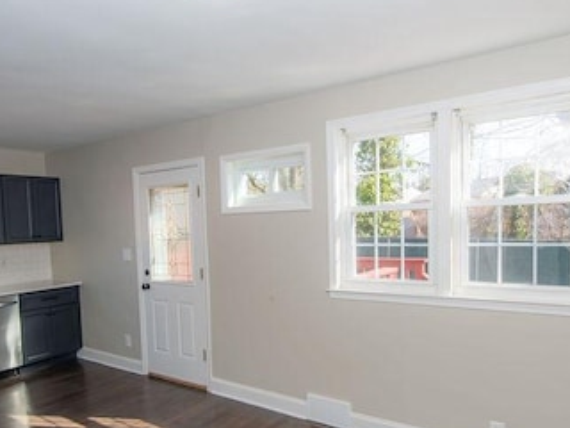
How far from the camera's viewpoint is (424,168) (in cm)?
322

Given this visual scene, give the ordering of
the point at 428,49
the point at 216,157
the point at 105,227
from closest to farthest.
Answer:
1. the point at 428,49
2. the point at 216,157
3. the point at 105,227

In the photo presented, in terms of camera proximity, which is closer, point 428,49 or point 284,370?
point 428,49

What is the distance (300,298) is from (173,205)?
1.69 meters

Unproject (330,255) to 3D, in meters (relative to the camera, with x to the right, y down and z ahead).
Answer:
(0.32, 0.33, 3.47)

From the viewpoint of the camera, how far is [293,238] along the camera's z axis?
12.0 feet

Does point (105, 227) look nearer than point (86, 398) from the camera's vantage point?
No

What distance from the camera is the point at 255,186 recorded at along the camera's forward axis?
3.96m

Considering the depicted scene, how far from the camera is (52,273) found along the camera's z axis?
5578mm

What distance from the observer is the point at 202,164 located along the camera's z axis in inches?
165

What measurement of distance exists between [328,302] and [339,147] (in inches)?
45.2

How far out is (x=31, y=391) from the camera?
13.5ft

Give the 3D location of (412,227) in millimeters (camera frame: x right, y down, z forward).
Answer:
(848, 109, 3261)

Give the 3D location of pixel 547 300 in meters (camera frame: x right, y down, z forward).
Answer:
(1.48, 0.51, 2.76)

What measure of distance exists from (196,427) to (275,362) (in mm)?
804

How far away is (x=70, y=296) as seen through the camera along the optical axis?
5.13 metres

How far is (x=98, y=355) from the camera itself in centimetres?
507

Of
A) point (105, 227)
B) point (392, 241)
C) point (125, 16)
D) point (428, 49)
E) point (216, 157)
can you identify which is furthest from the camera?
point (105, 227)

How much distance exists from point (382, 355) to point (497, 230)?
111 cm

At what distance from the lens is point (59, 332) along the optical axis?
195 inches

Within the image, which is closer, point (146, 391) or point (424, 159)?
point (424, 159)

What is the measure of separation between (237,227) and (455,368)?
198 cm

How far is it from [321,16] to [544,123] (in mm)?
1483
